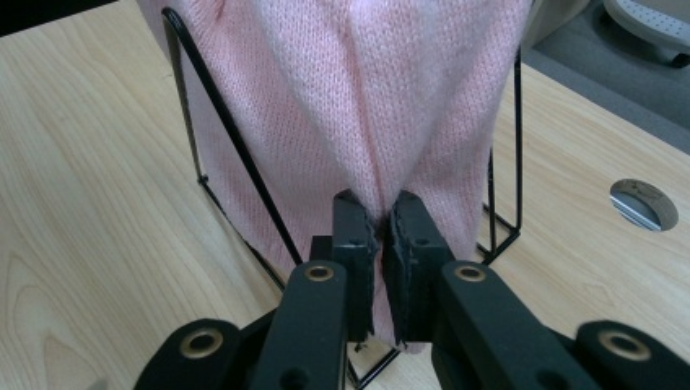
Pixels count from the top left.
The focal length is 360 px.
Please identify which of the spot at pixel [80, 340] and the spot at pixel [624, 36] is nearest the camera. The spot at pixel [80, 340] is nearer.
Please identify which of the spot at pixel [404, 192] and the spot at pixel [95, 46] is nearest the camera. The spot at pixel [404, 192] is nearer.
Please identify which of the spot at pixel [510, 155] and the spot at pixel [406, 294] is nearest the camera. The spot at pixel [406, 294] is nearer.
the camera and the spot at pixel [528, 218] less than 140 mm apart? nope
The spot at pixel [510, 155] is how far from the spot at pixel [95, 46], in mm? approx 433 mm
